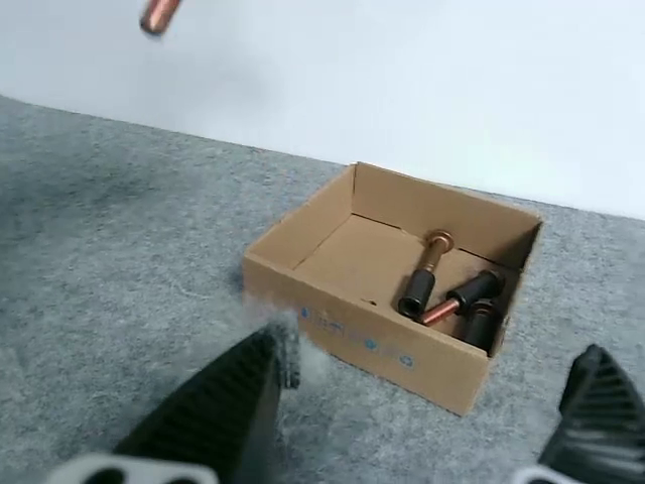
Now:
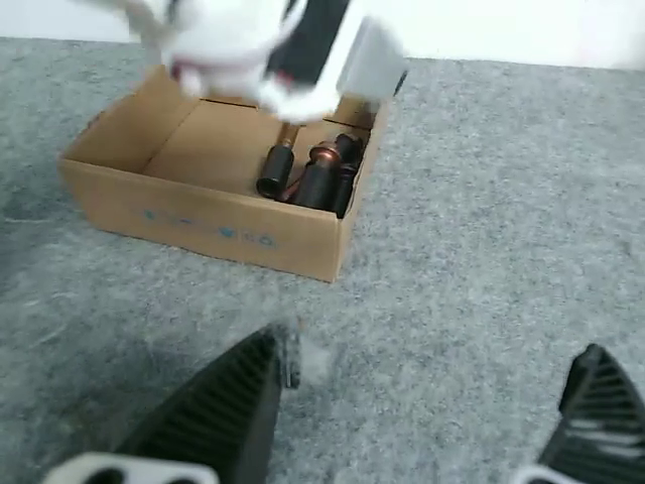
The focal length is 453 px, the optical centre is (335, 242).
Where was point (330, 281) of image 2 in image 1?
[460, 415]
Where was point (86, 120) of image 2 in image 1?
[255, 216]
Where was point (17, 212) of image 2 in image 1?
[190, 285]
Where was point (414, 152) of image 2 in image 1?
[554, 299]
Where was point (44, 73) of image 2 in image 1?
[229, 171]
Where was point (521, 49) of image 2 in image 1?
out of view
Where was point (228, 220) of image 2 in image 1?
[375, 332]
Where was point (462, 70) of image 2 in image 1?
[606, 224]
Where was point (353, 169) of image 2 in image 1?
[492, 306]
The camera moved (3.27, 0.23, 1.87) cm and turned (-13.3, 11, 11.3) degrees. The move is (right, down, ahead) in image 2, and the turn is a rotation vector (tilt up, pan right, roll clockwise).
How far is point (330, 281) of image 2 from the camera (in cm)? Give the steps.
Match in image 1: (460, 415)
Lens distortion: small
With the camera's turn undone = (460, 415) rotated by (13.3, -11, -11.3) degrees = (385, 282)
Shift in x = 385 - 330 = 55 px
Pixels from centre = 385 - 335 = 50 px
Depth = (focal length × move right - pixels from centre × move ahead) / shift = (453 × 3.27 - 50 × 1.87) / 55 = (1481.31 - 93.5) / 55 = 1387.81 / 55 = 25.2 cm
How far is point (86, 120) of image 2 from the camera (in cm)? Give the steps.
Match in image 1: (255, 216)
Lens distortion: small
With the camera's turn undone = (255, 216) rotated by (13.3, -11, -11.3) degrees = (141, 130)
Shift in x = 141 - 86 = 55 px
Pixels from centre = 141 - 335 = -194 px
Depth = (focal length × move right - pixels from centre × move ahead) / shift = (453 × 3.27 - (-194) × 1.87) / 55 = (1481.31 - (-362.78)) / 55 = 1844.09 / 55 = 33.5 cm
